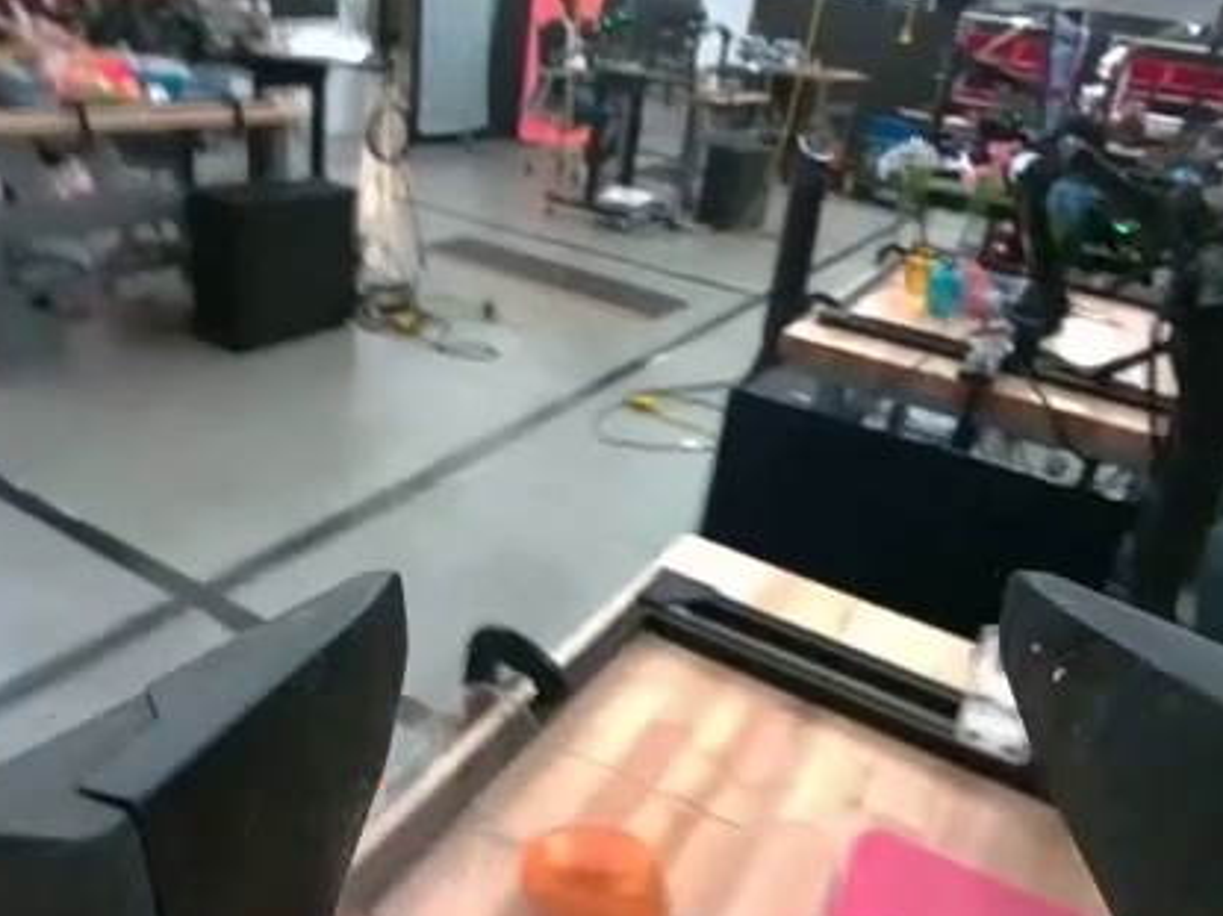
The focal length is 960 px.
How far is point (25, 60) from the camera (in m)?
2.98
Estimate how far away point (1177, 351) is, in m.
0.62
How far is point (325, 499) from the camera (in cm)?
269.6
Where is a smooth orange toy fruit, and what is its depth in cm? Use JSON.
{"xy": [593, 879], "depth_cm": 54.7}
